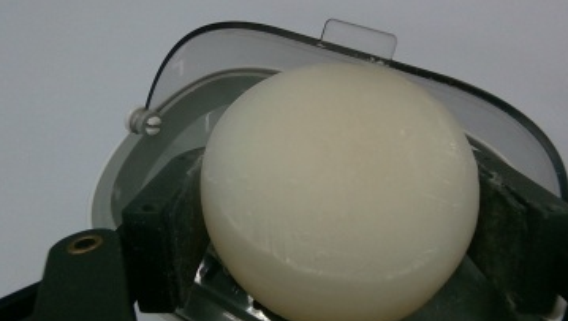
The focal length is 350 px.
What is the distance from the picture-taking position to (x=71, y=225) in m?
0.17

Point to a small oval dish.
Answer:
[461,113]

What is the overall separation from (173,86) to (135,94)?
85 mm

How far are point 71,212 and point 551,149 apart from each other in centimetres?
21.5

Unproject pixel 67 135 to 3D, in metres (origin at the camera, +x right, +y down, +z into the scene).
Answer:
(-0.117, -0.014, 0.192)

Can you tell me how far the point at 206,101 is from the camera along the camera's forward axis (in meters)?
0.13

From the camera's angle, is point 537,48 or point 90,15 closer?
point 537,48

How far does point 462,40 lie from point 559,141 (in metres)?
0.06

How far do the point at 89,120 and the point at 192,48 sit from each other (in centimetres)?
10.9

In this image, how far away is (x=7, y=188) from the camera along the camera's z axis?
185 millimetres

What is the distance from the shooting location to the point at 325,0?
19.0cm

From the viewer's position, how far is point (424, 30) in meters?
0.17

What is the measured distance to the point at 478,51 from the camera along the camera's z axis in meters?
0.16

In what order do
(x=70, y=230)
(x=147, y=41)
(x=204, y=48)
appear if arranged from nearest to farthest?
(x=204, y=48) → (x=70, y=230) → (x=147, y=41)

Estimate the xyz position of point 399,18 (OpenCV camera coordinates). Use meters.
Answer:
(0.061, -0.075, 0.175)

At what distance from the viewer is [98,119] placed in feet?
0.63

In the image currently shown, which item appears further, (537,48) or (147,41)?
(147,41)

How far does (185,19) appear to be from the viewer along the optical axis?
0.683 feet
